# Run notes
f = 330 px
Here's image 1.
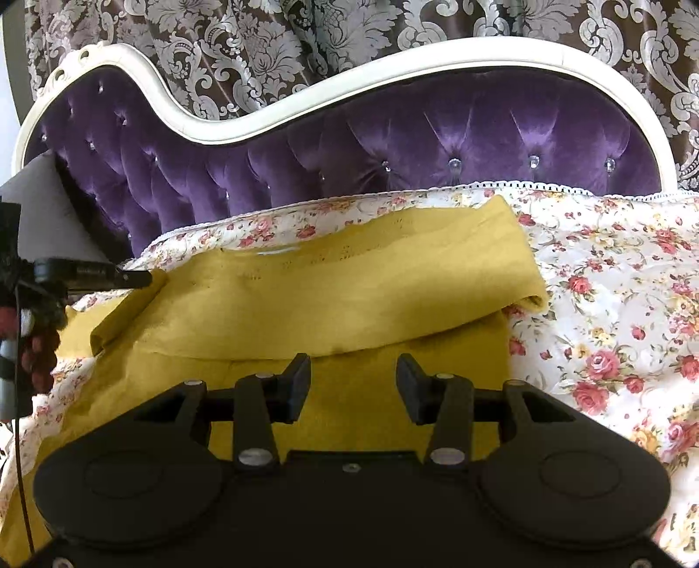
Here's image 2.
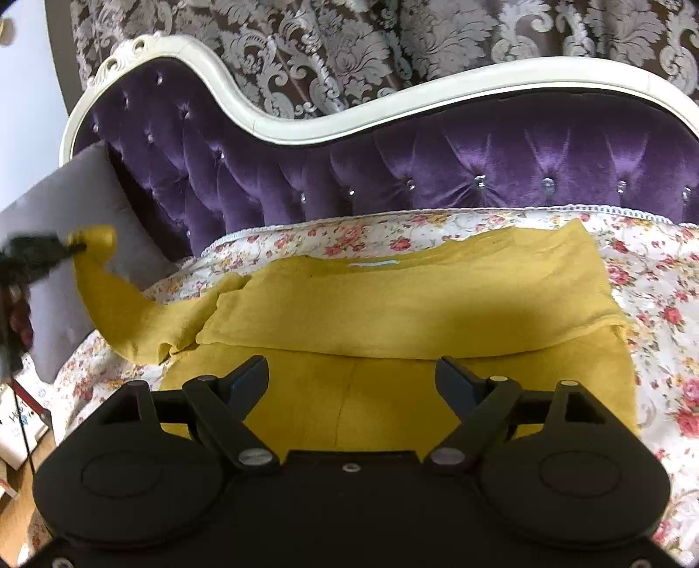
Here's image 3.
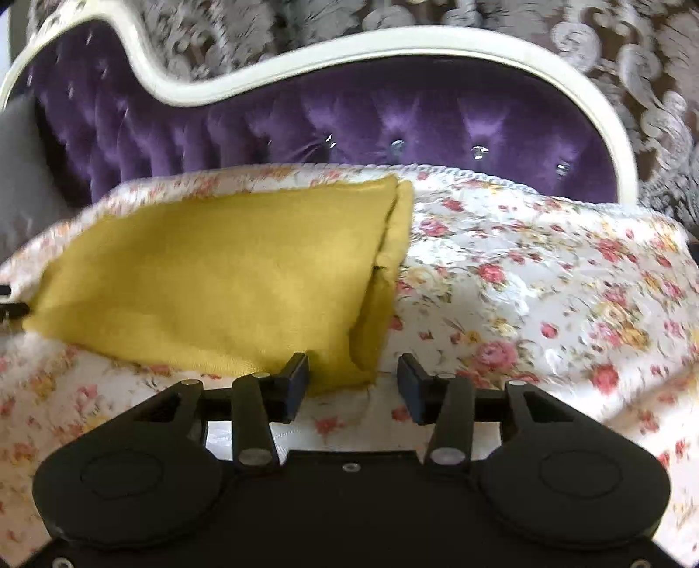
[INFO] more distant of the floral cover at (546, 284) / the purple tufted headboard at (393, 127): The purple tufted headboard
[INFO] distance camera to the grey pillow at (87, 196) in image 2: 44 centimeters
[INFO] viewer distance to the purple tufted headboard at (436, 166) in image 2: 37 centimeters
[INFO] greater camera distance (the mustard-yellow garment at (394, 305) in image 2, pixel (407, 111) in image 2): Pixel (407, 111) in image 2
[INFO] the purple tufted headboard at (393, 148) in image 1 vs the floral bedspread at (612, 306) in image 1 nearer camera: The floral bedspread
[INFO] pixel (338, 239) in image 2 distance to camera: 41 centimeters
